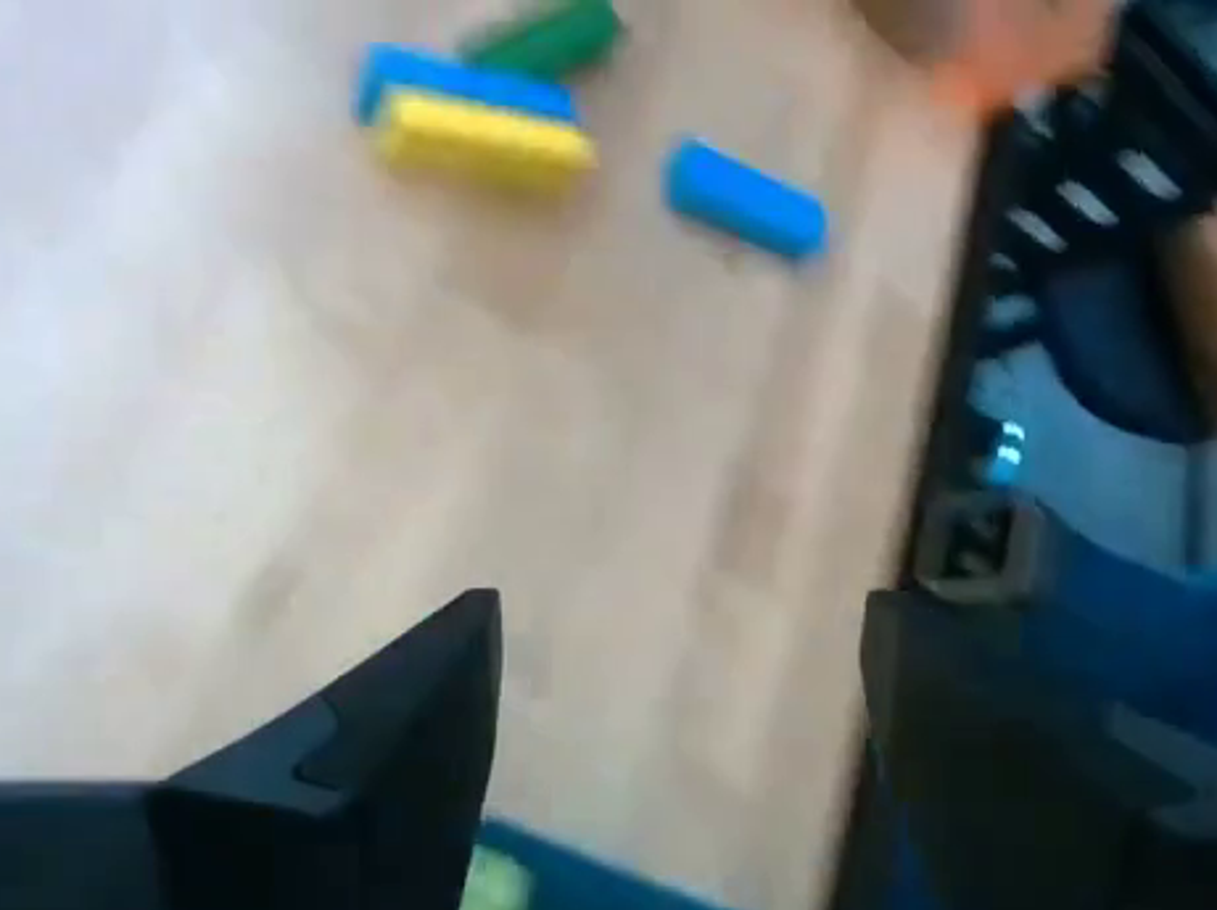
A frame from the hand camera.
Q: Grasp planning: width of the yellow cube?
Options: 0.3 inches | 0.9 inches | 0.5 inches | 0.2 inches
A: 0.9 inches
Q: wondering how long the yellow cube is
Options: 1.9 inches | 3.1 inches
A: 3.1 inches
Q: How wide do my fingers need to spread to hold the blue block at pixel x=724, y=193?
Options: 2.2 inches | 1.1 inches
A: 1.1 inches
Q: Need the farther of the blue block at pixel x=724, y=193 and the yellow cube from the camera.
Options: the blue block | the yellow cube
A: the blue block
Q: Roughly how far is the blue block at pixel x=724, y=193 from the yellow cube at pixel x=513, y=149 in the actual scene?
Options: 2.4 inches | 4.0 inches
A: 4.0 inches
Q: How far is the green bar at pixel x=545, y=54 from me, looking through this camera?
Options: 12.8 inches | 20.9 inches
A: 12.8 inches
